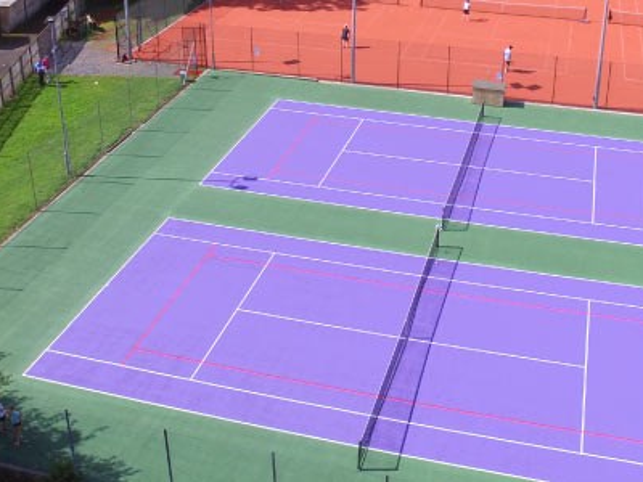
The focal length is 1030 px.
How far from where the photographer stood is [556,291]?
110 feet

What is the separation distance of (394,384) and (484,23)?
39239 millimetres

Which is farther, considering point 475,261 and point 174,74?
point 174,74

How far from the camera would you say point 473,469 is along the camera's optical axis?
2573 cm

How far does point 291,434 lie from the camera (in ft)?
88.5

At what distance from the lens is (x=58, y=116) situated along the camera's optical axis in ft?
159

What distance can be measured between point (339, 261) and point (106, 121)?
54.0 feet

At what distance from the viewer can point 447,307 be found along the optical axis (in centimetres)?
3257

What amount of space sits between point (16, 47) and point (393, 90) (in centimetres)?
2153

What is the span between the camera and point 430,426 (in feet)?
89.6

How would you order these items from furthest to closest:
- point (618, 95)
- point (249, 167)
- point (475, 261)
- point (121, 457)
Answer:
point (618, 95) > point (249, 167) > point (475, 261) > point (121, 457)

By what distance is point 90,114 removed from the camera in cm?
4799

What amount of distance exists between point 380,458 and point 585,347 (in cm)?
821

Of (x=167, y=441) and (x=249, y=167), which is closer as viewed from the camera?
(x=167, y=441)

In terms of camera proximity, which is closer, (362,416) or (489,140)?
(362,416)

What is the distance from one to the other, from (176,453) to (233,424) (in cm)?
185

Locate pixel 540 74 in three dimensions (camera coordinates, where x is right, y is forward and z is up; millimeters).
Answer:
(11433, 53228, 8672)

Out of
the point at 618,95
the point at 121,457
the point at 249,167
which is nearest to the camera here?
the point at 121,457

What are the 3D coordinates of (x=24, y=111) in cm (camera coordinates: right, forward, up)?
(-1385, 4925, 606)

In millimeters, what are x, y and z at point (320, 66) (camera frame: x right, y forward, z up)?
(-25, 54128, 9128)

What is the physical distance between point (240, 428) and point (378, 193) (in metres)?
15.2

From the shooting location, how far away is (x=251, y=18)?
62766 mm

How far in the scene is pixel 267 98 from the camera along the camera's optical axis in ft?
162
